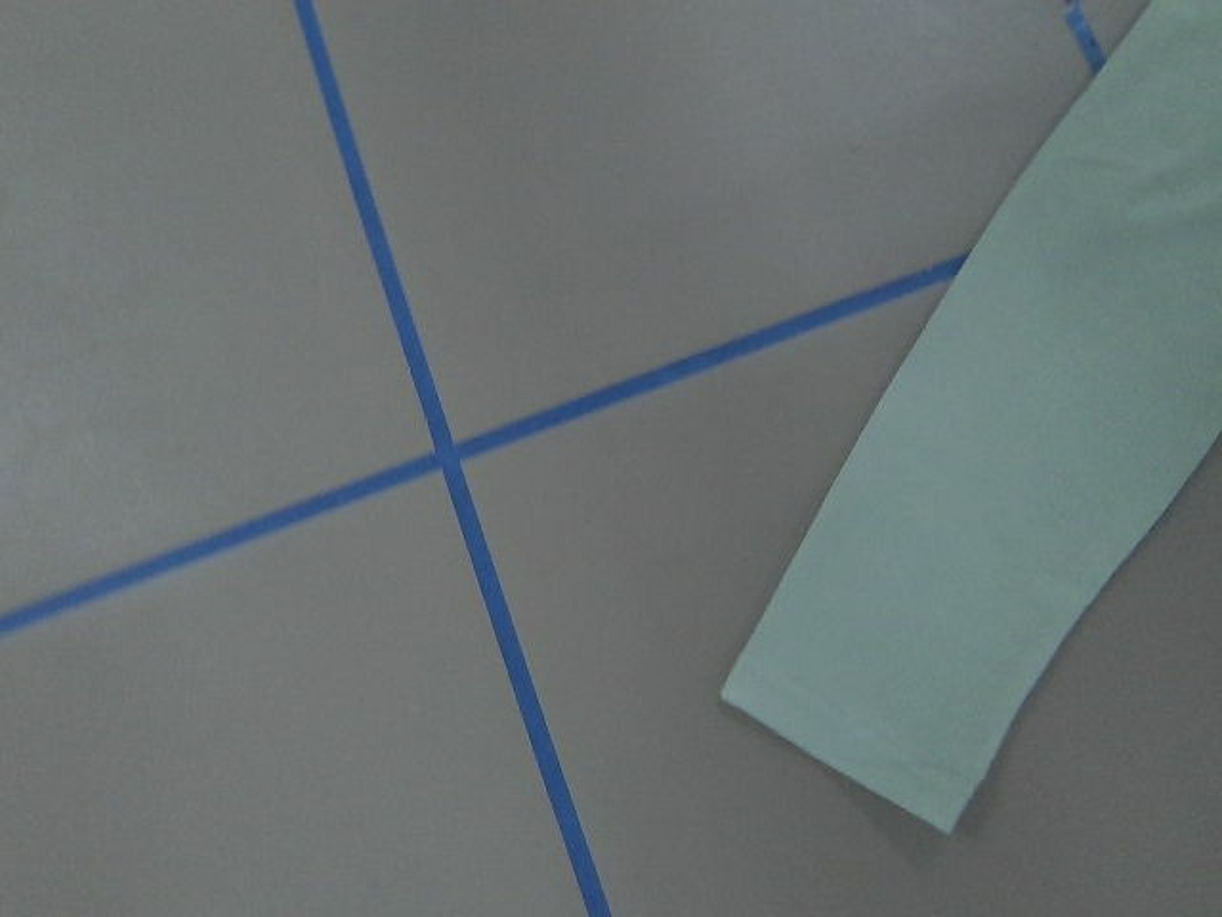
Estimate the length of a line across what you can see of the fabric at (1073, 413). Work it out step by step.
Real size ~ 14.5 cm
Edge pixels: (928, 323), (1183, 482)
Size in the image = sqrt((1183 - 928)**2 + (482 - 323)**2) = 301 px
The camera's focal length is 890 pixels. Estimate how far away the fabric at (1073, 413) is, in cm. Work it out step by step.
Depth = focal length * real size / size in the image = 890 * 14.5 / 301 = 42.9 cm
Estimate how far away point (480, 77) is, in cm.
49.7
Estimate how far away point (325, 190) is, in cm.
48.8
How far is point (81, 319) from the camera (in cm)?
47.9
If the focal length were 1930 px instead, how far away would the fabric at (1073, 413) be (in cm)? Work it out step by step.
Depth = focal length * real size / size in the image = 1930 * 14.5 / 301 = 93.0 cm
